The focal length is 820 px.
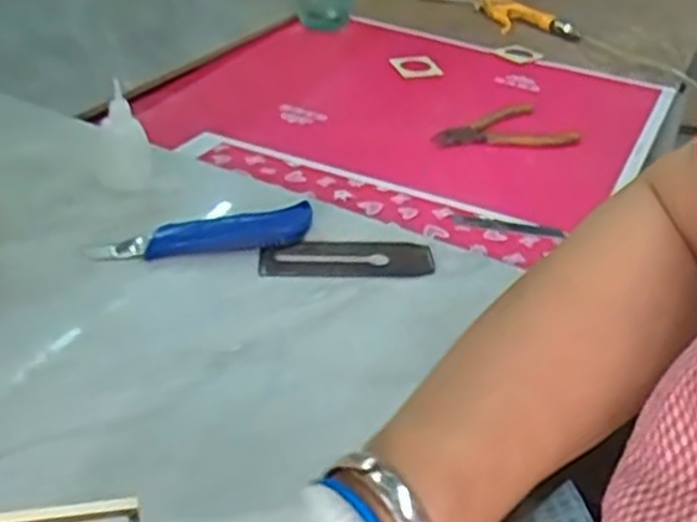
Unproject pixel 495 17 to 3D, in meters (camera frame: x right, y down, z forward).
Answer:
(0.222, -0.367, 1.202)

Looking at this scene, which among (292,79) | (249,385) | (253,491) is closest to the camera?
(253,491)

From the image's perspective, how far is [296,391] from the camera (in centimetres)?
52.7

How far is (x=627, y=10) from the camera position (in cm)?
136.1

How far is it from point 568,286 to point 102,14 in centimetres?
86.4

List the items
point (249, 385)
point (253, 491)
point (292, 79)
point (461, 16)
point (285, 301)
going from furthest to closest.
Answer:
point (461, 16), point (292, 79), point (285, 301), point (249, 385), point (253, 491)

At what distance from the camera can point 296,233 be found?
0.644 meters

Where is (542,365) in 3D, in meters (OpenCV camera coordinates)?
(0.072, 0.039, 0.303)

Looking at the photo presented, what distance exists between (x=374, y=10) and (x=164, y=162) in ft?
1.854

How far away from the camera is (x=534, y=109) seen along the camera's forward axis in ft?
3.091

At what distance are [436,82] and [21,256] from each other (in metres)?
0.560

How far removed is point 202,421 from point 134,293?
5.31 inches

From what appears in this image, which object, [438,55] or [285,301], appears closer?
[285,301]

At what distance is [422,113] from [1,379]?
0.580 metres

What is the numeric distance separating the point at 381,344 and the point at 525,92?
53.4cm

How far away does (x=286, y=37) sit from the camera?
1.065 metres

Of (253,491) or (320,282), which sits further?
(320,282)

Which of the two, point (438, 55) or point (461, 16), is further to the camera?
point (461, 16)

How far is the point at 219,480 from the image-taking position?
470 millimetres

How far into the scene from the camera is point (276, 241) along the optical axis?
0.640 m

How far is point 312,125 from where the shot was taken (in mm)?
890

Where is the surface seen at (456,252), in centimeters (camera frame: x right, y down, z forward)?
(8.7, -0.7, 65.8)

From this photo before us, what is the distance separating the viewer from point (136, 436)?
0.486 meters
